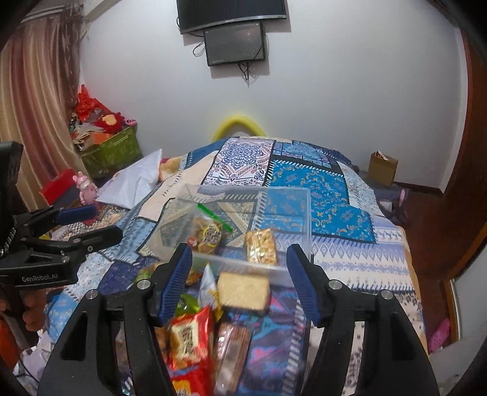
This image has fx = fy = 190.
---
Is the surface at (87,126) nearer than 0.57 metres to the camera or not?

no

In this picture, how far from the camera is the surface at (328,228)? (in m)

0.336

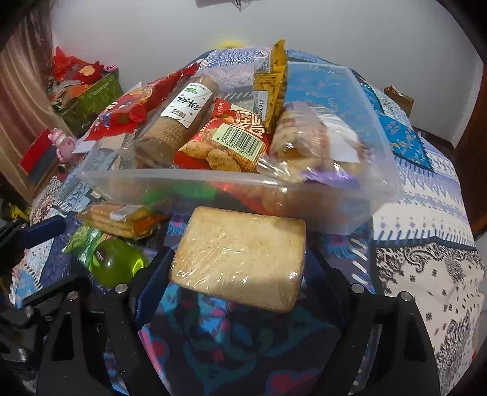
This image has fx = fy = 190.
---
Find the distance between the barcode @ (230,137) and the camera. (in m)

0.128

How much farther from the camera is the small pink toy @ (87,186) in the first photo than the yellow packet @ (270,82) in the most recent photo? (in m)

0.703

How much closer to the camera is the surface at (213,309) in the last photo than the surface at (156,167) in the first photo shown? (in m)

0.767

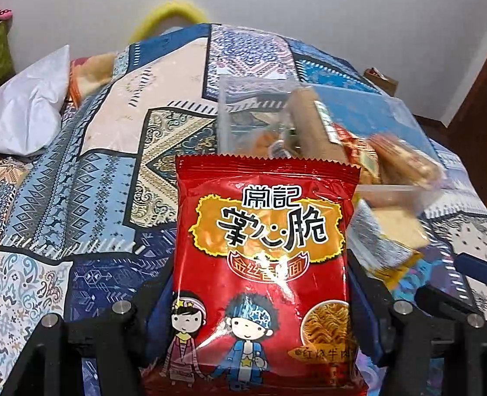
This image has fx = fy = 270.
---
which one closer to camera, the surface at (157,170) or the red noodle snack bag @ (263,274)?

red noodle snack bag @ (263,274)

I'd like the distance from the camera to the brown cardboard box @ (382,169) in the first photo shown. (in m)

0.952

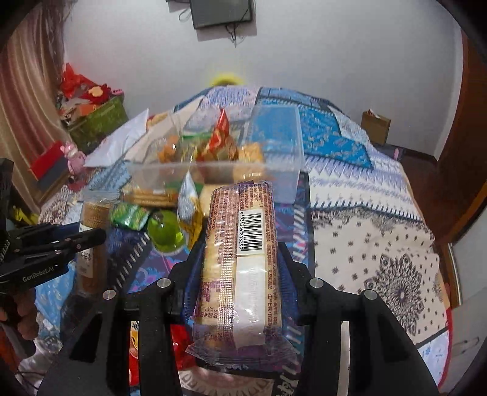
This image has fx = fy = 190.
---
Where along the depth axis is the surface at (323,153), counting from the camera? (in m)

0.307

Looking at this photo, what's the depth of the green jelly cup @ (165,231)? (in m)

0.208

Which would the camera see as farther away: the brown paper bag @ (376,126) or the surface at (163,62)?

surface at (163,62)

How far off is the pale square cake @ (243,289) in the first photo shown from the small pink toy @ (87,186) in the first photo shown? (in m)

1.051

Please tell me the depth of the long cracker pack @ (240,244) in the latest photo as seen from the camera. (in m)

0.102

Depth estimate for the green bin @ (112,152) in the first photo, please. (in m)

1.274

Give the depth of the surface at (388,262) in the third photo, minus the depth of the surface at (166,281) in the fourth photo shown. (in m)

0.113

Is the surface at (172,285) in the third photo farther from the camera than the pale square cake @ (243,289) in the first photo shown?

no

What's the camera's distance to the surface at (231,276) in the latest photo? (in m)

0.090

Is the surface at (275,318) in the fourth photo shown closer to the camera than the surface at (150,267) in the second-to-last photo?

yes

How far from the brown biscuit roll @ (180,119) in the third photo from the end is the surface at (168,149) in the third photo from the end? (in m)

0.026

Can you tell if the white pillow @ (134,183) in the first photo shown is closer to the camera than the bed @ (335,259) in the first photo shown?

no

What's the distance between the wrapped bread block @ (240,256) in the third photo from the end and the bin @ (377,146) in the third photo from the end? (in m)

0.108

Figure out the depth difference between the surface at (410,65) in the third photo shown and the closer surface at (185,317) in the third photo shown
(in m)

1.260

